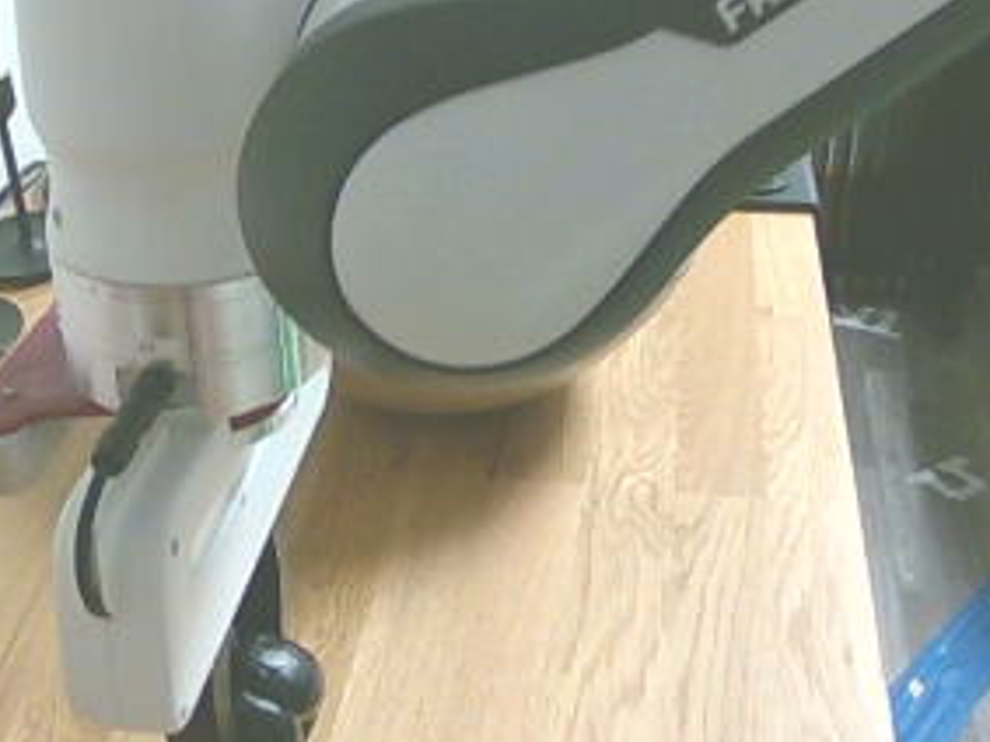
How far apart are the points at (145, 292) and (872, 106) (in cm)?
20.6
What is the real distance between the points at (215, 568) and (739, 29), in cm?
23.7
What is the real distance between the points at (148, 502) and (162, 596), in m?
0.027
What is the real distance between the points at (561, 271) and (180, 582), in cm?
16.2
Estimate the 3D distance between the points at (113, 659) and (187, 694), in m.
0.028
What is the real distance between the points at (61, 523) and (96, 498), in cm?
2.3
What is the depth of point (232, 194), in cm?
39.6
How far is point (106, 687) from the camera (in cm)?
40.0
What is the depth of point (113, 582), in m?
0.385
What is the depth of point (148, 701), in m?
0.399
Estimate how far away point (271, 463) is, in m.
0.489
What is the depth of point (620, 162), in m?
0.293
